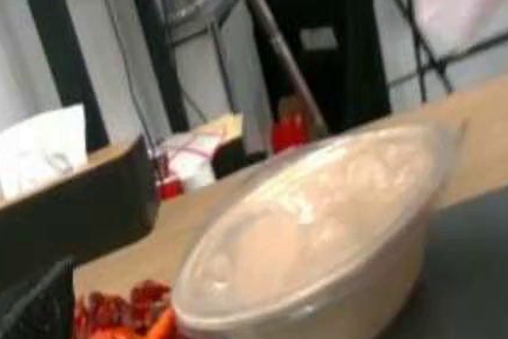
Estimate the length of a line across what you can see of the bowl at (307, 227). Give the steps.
Real span ~ 13.5 cm
Opposite edges: (240, 195), (415, 280)
Span in the image = sqrt((415 - 240)**2 + (280 - 195)**2) = 195 px
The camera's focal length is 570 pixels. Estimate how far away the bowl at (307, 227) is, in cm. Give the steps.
Distance = focal length * real span / span in the image = 570 * 13.5 / 195 = 39.5 cm
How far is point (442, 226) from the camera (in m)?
0.45
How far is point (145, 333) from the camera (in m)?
0.45
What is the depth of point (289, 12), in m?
2.61
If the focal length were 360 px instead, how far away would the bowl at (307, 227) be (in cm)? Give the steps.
Distance = focal length * real span / span in the image = 360 * 13.5 / 195 = 24.9 cm
